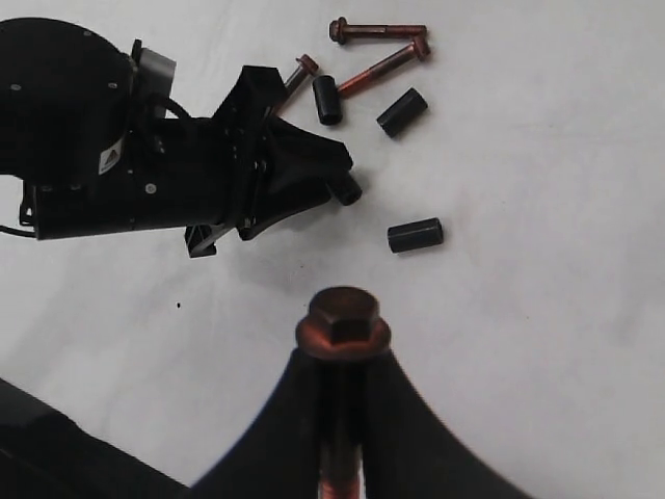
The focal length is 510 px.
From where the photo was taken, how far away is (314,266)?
0.372 m

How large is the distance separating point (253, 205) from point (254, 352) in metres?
0.120

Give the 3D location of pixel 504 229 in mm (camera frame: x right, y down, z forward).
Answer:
(106, 1, 326)

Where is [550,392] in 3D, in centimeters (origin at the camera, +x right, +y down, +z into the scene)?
(12.2, 9.4, 29.7)

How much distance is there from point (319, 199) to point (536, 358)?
0.169 metres

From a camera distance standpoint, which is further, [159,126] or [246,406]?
[246,406]

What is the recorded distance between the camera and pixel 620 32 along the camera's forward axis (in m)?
0.322

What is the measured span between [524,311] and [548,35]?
0.589 feet

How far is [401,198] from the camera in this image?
357 millimetres

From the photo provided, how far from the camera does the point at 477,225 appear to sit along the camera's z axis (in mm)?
333

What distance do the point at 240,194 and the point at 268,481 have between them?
0.242 meters

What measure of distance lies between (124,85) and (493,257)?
9.04 inches

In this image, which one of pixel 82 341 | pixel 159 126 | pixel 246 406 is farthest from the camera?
pixel 82 341

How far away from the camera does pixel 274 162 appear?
0.300 metres

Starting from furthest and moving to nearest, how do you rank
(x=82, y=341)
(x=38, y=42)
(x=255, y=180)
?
(x=82, y=341) > (x=255, y=180) > (x=38, y=42)

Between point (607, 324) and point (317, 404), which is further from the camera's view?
point (607, 324)

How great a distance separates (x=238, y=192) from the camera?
29.9 cm

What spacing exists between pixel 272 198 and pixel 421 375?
14.7 centimetres

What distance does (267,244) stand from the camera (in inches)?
15.38

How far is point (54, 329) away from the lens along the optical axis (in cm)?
45.7

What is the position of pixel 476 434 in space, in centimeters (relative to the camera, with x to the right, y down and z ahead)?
(8.3, 12.2, 30.8)

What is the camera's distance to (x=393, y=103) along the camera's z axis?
1.225 feet

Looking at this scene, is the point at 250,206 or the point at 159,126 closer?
the point at 159,126
